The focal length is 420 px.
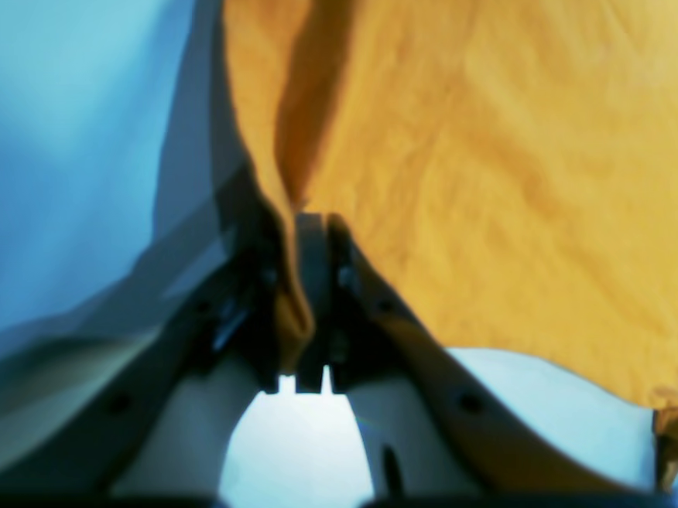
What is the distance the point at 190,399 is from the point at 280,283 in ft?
0.117

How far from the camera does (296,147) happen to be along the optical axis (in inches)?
5.20

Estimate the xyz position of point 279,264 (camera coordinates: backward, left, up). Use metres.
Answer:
(-0.098, 0.014, -0.003)

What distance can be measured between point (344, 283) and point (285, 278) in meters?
0.014

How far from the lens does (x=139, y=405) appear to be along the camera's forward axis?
59mm

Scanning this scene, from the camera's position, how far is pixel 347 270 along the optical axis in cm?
9.6

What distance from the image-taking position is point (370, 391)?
8.5cm

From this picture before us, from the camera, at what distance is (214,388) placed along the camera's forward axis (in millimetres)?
78

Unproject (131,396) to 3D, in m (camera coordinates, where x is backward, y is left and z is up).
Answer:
(-0.061, 0.032, -0.022)

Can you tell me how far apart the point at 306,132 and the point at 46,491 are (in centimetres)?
11.1

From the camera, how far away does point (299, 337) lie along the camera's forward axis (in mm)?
95

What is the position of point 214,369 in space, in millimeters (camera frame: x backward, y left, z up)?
(-76, 24, -22)

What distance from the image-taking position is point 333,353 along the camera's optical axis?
98 mm

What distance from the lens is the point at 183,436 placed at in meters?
0.066

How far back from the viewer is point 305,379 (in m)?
0.097

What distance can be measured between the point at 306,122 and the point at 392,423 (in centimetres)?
9.3
